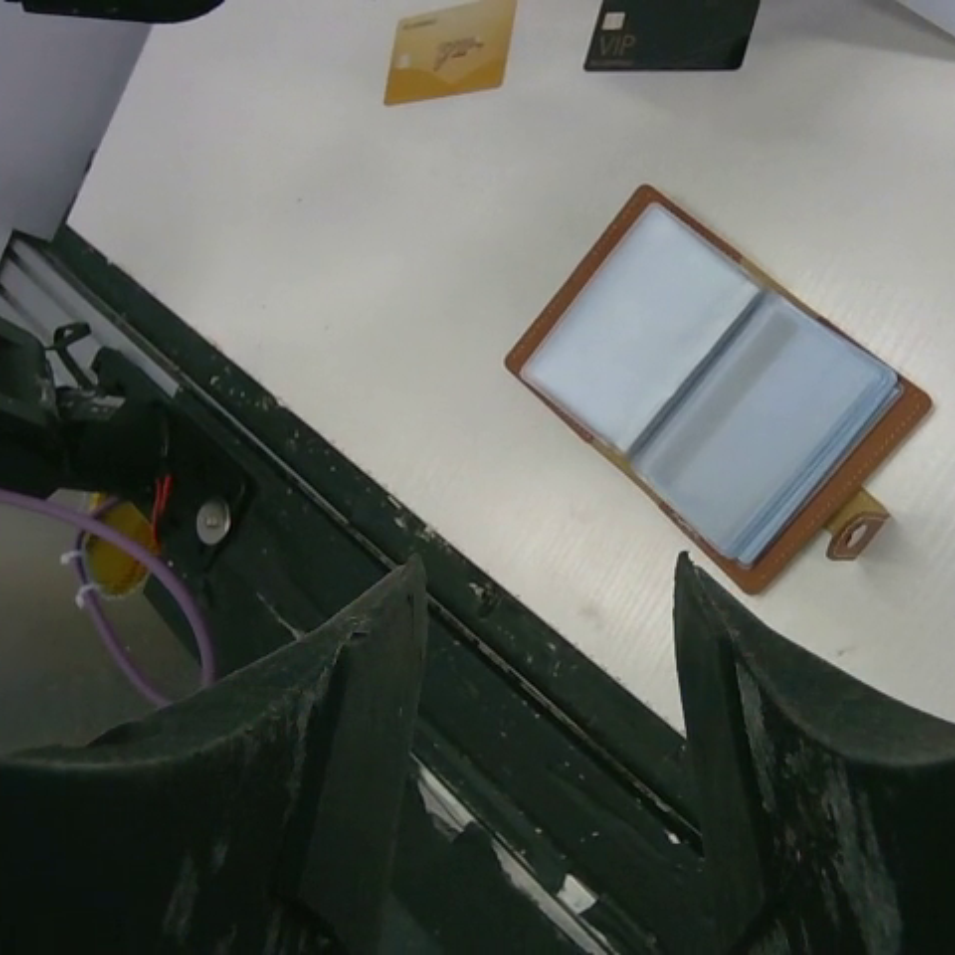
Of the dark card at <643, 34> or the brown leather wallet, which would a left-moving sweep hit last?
the dark card
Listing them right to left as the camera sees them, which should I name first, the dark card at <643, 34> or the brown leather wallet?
the brown leather wallet
